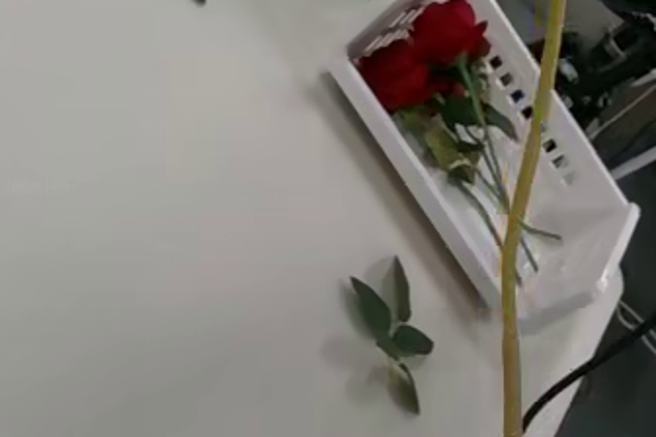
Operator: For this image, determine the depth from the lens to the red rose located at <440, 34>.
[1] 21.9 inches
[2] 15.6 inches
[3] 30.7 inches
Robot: 3
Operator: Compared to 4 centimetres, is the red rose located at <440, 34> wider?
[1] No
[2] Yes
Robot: 2
